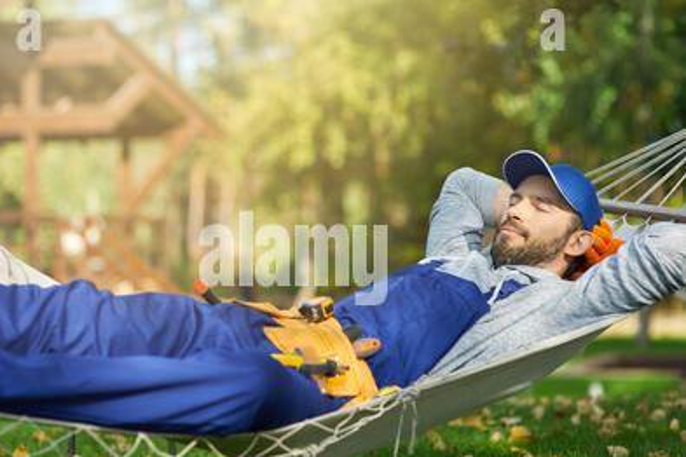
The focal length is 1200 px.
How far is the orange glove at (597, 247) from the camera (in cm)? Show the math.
Endpoints: (565, 276), (614, 232)
Physical size ≈ 17.6 cm
Apparent size = √((614 − 565)² + (276 − 232)²) = 66 px
Distance = focal length × physical size ÷ apparent size = 1200 × 17.6 ÷ 66 = 320.0 cm
